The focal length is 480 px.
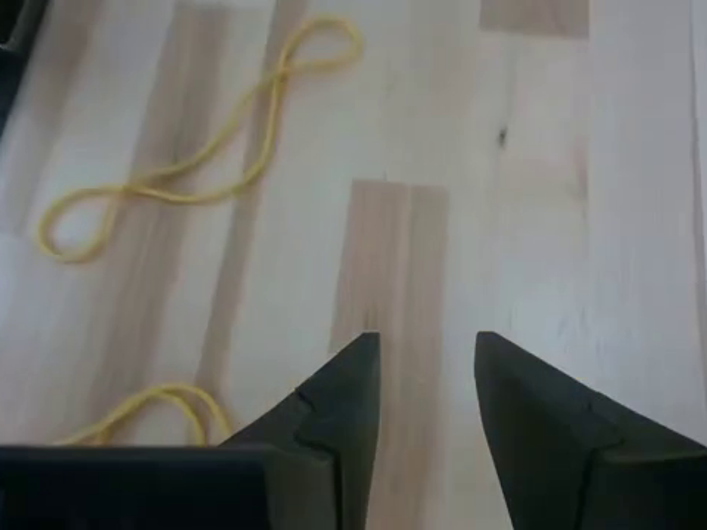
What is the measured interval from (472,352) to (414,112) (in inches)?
3.85

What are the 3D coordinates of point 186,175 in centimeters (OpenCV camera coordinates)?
(-6.5, -3.5, 19.2)

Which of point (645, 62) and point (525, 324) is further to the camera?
point (645, 62)

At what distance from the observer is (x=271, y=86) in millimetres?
200

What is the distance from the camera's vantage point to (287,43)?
204 mm

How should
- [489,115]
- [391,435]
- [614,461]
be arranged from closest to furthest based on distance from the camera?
[614,461]
[391,435]
[489,115]

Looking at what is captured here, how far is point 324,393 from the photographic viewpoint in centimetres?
7.3

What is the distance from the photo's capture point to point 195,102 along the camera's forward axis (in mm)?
200

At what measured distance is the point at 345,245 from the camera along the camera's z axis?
18.0cm

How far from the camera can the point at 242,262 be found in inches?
7.13

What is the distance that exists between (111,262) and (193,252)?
0.103 ft

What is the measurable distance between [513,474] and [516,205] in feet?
0.393

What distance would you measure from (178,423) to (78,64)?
15.6 cm

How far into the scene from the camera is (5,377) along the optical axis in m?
0.176

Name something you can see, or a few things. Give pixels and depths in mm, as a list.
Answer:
- figure-eight (254, 175): 190 mm

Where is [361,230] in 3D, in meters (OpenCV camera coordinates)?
(0.003, -0.013, 0.181)

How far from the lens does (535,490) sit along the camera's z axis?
0.072 metres
